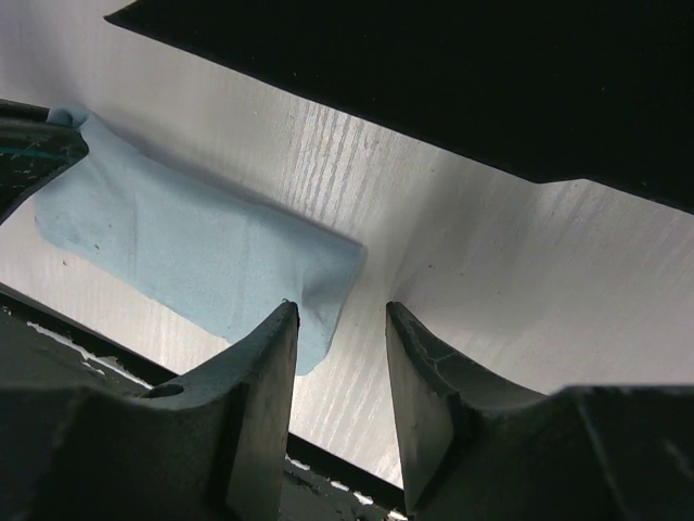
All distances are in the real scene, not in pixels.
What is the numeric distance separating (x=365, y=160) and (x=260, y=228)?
0.047m

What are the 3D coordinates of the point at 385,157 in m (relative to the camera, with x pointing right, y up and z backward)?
(0.012, 0.032, -0.132)

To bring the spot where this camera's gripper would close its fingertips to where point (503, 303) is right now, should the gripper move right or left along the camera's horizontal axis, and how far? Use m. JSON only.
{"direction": "right", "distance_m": 0.053}

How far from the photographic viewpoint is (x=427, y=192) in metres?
0.132

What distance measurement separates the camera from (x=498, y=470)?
5.1 cm

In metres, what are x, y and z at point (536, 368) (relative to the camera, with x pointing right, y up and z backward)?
(0.065, -0.036, -0.144)

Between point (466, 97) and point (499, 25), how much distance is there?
26mm

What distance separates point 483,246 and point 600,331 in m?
0.045

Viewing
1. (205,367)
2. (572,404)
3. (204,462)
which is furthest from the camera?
(205,367)

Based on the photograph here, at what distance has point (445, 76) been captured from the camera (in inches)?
3.62

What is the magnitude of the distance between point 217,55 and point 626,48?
9.4 cm

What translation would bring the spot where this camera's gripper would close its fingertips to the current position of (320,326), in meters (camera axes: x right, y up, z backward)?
(-0.008, -0.008, -0.015)

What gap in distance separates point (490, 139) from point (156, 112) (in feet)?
0.397

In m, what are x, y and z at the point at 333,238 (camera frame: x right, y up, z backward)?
(-0.005, 0.008, -0.149)

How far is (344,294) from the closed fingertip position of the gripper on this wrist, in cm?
0.7

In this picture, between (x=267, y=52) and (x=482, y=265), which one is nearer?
(x=267, y=52)

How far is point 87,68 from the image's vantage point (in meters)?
0.153

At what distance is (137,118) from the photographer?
0.155m

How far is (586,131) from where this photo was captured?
0.088 metres

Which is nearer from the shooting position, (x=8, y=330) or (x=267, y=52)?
(x=267, y=52)

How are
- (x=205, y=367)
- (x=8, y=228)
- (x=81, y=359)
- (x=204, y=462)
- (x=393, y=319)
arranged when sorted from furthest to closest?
(x=81, y=359), (x=8, y=228), (x=393, y=319), (x=205, y=367), (x=204, y=462)

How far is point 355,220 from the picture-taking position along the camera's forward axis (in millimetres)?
144

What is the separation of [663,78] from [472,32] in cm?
4.5

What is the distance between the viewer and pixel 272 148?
14.3 centimetres

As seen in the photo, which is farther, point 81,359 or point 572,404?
point 81,359

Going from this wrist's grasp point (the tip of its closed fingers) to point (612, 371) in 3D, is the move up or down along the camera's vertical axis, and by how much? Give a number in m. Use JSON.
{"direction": "down", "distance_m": 0.019}

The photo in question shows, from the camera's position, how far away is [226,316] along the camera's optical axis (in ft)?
0.585
